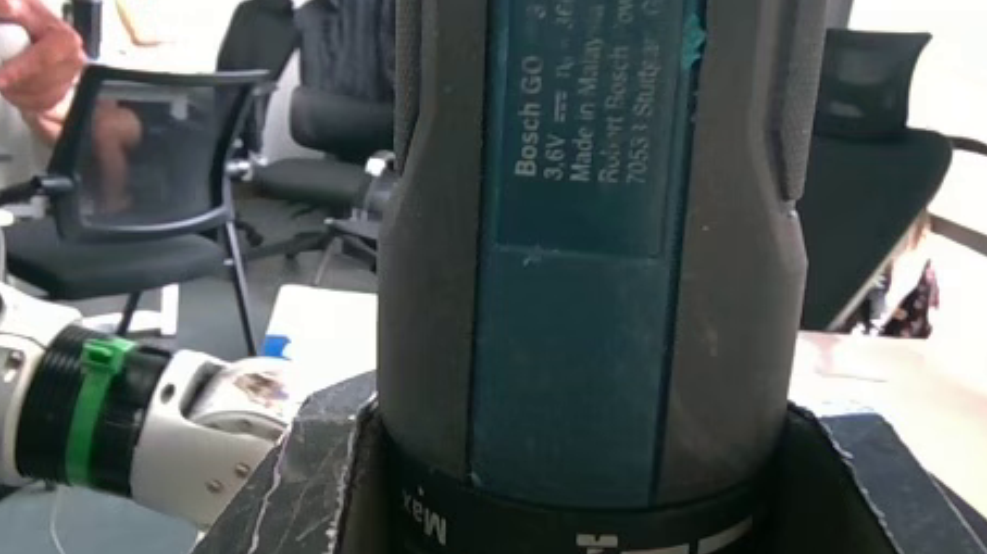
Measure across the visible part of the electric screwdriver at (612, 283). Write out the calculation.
Physical span: about 3.5 cm
Edges: (382, 273), (801, 293)
Apparent span = sqrt((801 - 382)^2 + (293 - 273)^2) = 419 px
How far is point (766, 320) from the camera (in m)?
0.070
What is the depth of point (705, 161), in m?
0.064
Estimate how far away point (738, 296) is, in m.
0.068
